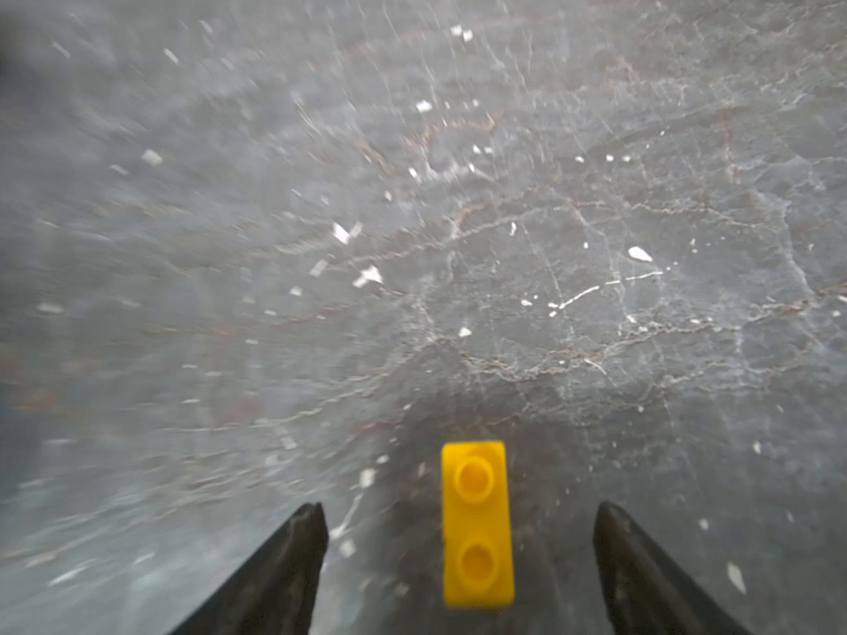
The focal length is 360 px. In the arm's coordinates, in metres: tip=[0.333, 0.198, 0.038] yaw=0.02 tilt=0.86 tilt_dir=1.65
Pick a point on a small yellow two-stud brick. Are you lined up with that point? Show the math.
Small yellow two-stud brick: at (477, 525)
Where the gripper would land if lowered straight down: (467, 519)
Offset right in the picture ≈ 0.003 m
Offset up in the picture ≈ 0.000 m
Picture right, in the arm's axes = (cos(yaw), sin(yaw)) = (cos(0.02), sin(0.02)) = (1.000, 0.020)
Picture up, in the arm's axes = (-sin(yaw), cos(yaw)) = (-0.020, 1.000)
Move = offset right × picture right + offset up × picture up = 0.003 × (1.000, 0.020) + 0.000 × (-0.020, 1.000) = (0.003, 0.000) m
Target = tip + move = (0.333, 0.198) + (0.003, 0.000) = (0.336, 0.198) m
Length of the move = √(0.003² + 0.000²) = 0.003 m
Lined up (within 0.02 m)? 0.003 < 0.02, so yes
